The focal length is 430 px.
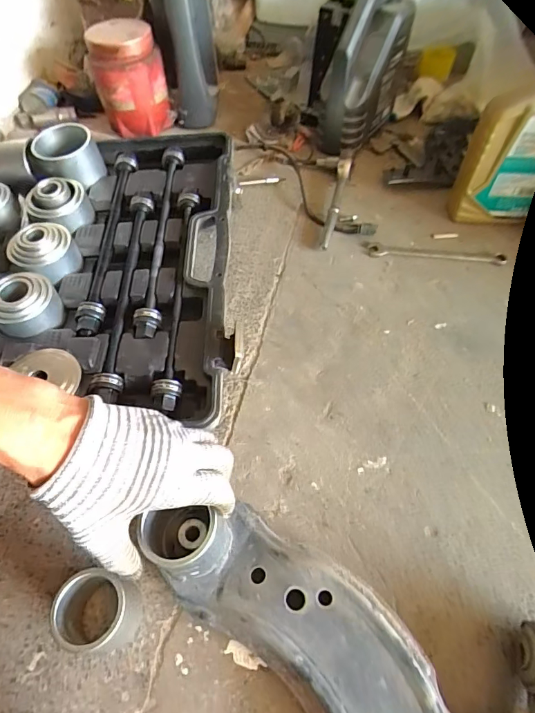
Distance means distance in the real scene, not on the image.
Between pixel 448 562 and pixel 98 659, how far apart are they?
31.8cm

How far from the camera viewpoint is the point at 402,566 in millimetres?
394

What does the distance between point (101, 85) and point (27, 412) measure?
66.2 cm

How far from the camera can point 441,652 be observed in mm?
354

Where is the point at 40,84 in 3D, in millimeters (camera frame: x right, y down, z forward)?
(-434, -519, 818)

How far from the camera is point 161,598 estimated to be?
385 mm

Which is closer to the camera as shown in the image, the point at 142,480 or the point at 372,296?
the point at 142,480

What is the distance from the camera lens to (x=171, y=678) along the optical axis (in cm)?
35.2

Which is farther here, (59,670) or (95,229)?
(95,229)

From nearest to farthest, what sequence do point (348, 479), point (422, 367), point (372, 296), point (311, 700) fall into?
point (311, 700) → point (348, 479) → point (422, 367) → point (372, 296)

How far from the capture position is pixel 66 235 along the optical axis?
1.823 feet

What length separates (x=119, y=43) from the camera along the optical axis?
690 millimetres

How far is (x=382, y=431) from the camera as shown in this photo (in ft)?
1.543

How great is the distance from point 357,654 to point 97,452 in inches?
9.80

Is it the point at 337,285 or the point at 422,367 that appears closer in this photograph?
the point at 422,367

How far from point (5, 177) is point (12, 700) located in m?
0.641

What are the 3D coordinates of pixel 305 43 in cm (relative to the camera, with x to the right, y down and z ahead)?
(8.0, -65.4, 89.4)

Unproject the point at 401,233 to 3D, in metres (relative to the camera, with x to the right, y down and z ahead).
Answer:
(0.199, -0.182, 0.634)

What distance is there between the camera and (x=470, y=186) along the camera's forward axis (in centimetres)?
59.7

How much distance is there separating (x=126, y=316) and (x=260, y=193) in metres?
0.323

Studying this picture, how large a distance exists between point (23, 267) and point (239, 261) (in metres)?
0.276

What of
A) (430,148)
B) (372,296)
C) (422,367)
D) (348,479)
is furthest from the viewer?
(430,148)

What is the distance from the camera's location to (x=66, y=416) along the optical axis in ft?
0.934
